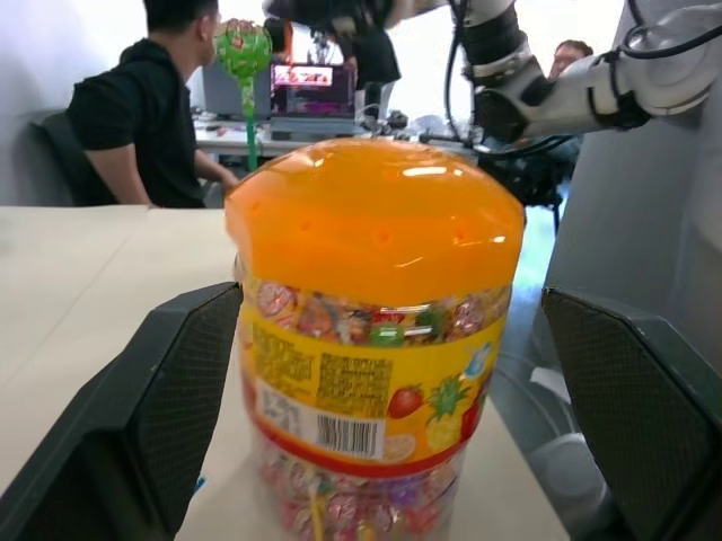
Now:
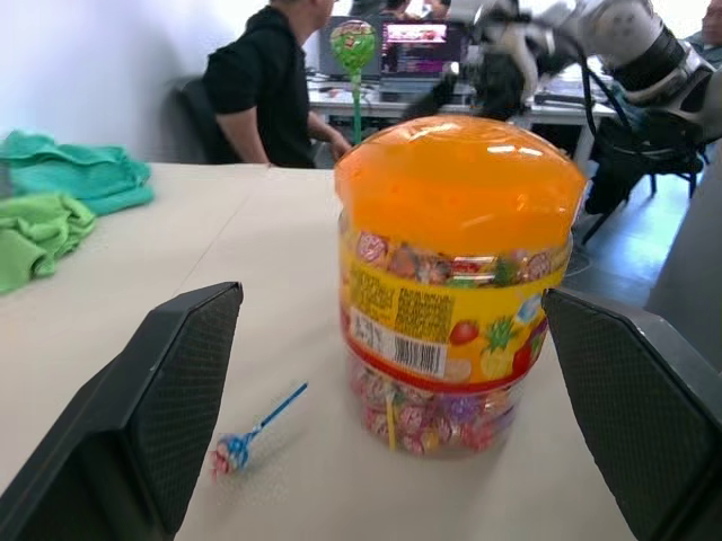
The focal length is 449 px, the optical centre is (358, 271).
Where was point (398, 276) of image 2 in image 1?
[313, 336]
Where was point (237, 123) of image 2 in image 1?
[111, 161]
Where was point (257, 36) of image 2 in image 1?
[134, 68]
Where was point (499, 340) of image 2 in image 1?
[446, 405]
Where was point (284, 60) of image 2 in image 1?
[166, 95]
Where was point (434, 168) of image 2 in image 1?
[356, 196]
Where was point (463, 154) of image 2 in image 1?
[389, 178]
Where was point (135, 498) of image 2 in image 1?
on the gripper
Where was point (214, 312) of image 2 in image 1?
on the gripper
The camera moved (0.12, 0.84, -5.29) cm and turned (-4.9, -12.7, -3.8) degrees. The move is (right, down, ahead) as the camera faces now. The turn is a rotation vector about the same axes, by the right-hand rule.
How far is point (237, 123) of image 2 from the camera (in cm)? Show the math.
Same point in image 1: (111, 161)
Lens distortion: small
With the camera's turn undone = (111, 161) rotated by (4.9, 12.7, 3.8) degrees = (232, 119)
Disparity in x = 232 - 237 = -5 px, too small to triangulate
Depth by eye: about 102.6 cm
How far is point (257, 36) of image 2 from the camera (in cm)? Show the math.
Same point in image 1: (134, 68)
Lens distortion: small
With the camera's turn undone = (134, 68) rotated by (4.9, 12.7, 3.8) degrees = (255, 27)
Disparity in y = 27 - 36 = -9 px, too small to triangulate
Depth by eye: about 102.5 cm
